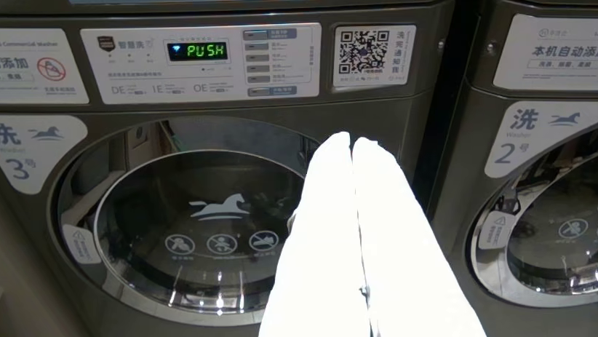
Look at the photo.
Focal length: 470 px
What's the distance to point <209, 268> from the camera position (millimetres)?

About 902 millimetres

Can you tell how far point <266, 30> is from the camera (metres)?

About 0.572 metres

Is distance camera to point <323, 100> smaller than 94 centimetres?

Yes

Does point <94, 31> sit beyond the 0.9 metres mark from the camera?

No

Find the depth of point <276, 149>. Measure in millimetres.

About 712 millimetres

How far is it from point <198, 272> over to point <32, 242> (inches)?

About 12.0 inches

